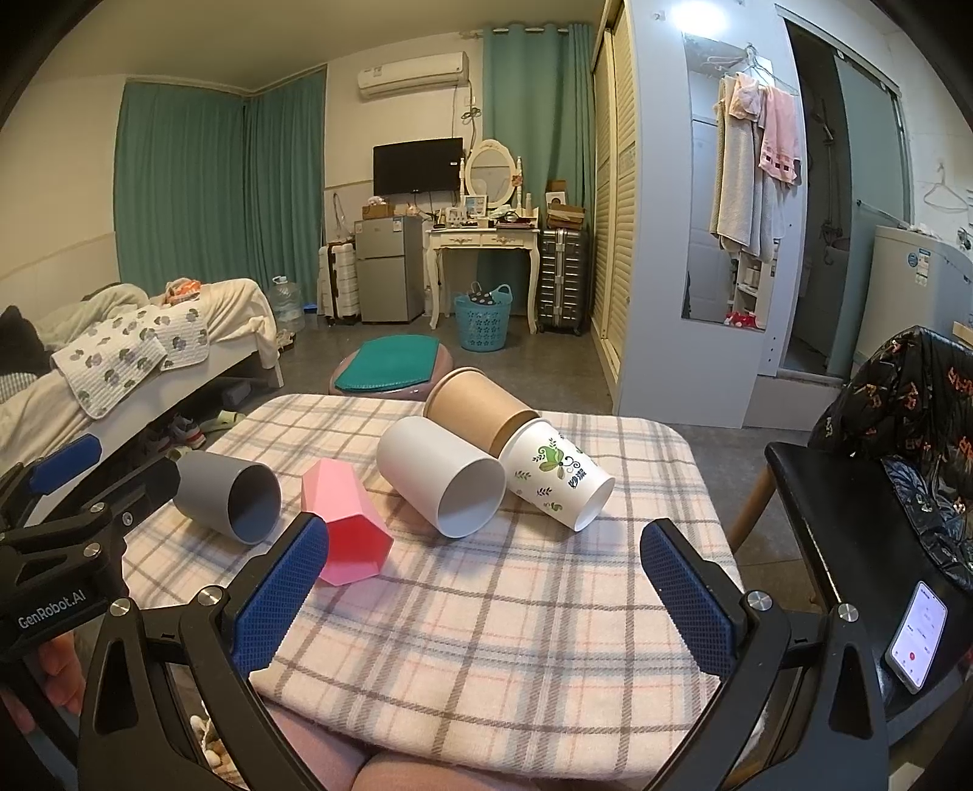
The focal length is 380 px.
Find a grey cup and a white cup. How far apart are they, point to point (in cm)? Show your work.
Grey cup: at (251, 493), depth ≈ 29.3 cm
White cup: at (545, 468), depth ≈ 28.5 cm
Difference in the image plane ≈ 26.5 cm
Depth difference = 29.3 − 28.5 = 0.8 cm
Distance = √(difference in the image plane² + depth difference²) = √(26.5² + 0.8²) = 26.5 cm
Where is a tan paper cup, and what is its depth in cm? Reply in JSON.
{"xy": [464, 402], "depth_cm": 34.8}
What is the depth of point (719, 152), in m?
0.904
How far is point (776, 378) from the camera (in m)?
1.257
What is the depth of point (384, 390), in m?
0.648
